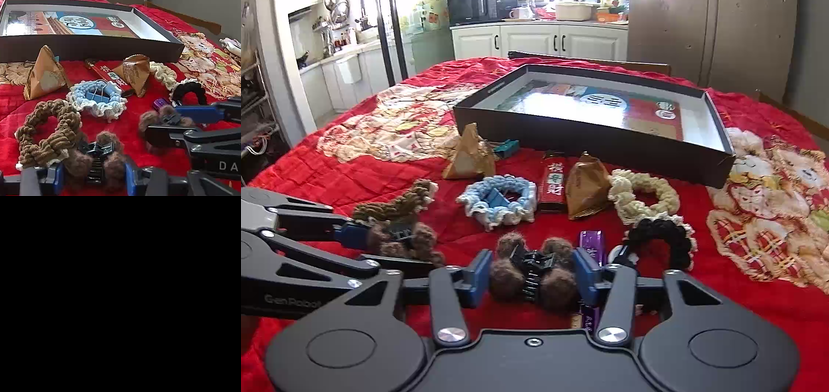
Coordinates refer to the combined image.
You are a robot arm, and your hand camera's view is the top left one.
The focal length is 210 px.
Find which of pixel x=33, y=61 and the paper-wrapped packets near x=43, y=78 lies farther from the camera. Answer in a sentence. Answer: Pixel x=33, y=61 is further away.
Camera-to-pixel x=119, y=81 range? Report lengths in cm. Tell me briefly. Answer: Around 26.3 cm.
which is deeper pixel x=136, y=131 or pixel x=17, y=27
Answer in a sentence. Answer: Pixel x=17, y=27 is the farther one.
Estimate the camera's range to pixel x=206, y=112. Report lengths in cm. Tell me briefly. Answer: Depth: 20.2 cm.
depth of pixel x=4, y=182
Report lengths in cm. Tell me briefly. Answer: Roughly 8.3 cm.
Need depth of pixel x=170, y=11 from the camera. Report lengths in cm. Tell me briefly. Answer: Roughly 91.3 cm from the viewpoint.
